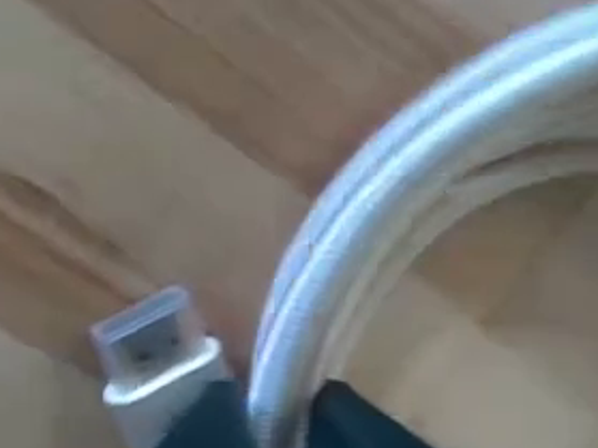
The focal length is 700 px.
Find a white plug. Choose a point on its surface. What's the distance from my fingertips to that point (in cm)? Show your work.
Where the fingertips would meet: at (287, 405), depth ~ 10.9 cm
White plug: at (159, 352), depth ~ 10.6 cm
Forward = object depth - fingertip depth = 10.6 - 10.9 = -0.3 cm
Right of the fingertips ~ -2.0 cm
Down from the fingertips ~ -0.8 cm
Distance = sqrt(forward**2 + right**2 + down**2) = sqrt((-0.3)**2 + (-2.0)**2 + (-0.8)**2) = 2.2 cm
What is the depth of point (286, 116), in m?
0.097
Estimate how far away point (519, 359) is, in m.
0.123
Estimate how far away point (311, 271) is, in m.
0.102
